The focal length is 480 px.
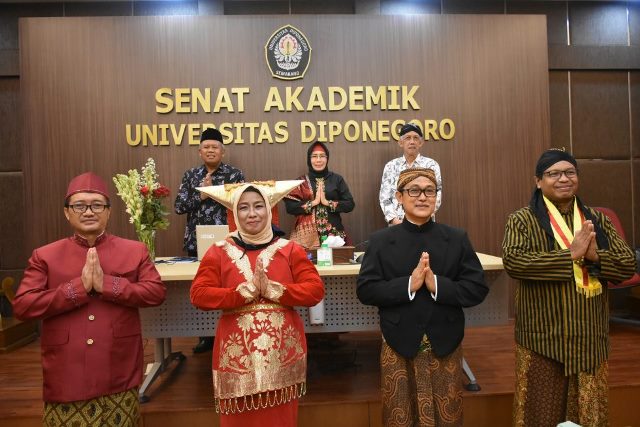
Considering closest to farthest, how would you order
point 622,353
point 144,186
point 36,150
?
point 144,186 < point 622,353 < point 36,150

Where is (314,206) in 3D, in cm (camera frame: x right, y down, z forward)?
(-5, -6, 402)

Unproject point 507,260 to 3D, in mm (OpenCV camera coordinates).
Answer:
(830, 208, 2139)

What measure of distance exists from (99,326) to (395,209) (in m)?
2.89

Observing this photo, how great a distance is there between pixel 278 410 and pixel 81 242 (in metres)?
1.06

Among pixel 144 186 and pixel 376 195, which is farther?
pixel 376 195

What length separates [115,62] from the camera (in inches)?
187

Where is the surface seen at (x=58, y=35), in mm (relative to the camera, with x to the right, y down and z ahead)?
(-2558, -1741, 4727)

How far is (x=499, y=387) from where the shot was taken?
2863 millimetres

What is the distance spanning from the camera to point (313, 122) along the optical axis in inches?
194

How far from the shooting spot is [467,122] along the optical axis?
16.4ft

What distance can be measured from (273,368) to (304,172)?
328cm

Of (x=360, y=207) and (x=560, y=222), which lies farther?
(x=360, y=207)

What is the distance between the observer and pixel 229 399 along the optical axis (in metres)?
1.87

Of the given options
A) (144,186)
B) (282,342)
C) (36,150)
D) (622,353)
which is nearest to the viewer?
(282,342)

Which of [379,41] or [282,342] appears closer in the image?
[282,342]

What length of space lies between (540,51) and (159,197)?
412 centimetres

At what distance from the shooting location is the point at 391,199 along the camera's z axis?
4.43 m

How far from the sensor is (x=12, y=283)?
482 cm

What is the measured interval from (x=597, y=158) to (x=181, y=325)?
492 cm

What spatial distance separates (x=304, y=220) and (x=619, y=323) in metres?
3.16

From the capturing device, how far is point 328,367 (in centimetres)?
336

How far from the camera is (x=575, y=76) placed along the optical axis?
5441 millimetres
